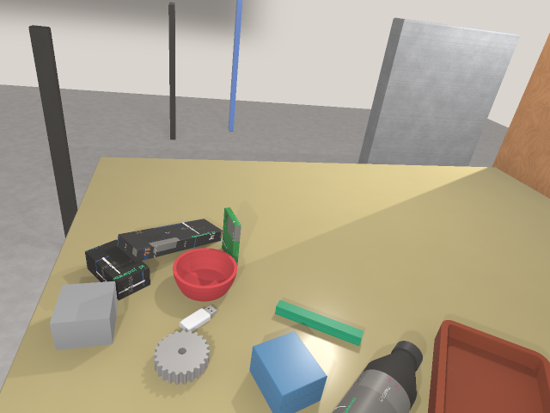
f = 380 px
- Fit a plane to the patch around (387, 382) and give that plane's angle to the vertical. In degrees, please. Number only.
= 89
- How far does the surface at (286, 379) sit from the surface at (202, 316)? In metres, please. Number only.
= 0.138
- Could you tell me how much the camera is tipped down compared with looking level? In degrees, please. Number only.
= 29
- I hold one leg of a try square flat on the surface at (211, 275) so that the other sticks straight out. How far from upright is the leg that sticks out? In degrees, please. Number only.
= 0
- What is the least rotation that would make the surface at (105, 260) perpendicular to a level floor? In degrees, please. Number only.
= 90
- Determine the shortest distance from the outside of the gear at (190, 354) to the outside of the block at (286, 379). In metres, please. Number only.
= 0.044
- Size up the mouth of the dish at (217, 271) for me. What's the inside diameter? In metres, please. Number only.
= 0.074
